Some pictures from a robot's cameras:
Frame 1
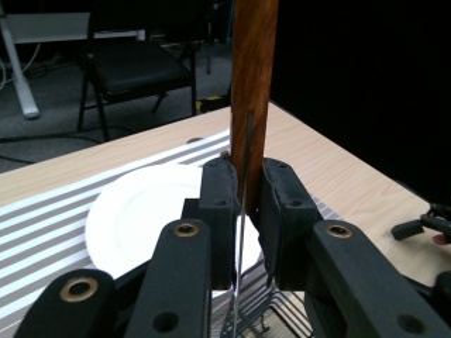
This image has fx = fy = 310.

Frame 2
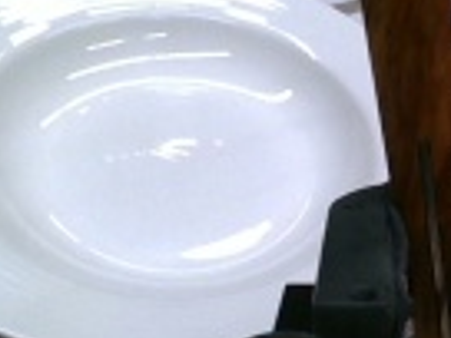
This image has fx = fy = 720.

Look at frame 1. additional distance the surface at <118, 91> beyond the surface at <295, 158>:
553 millimeters.
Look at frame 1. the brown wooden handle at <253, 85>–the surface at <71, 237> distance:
363 millimeters.
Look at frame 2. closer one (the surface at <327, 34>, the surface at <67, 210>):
The surface at <67, 210>.
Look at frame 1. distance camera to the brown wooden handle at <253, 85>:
86 millimeters.
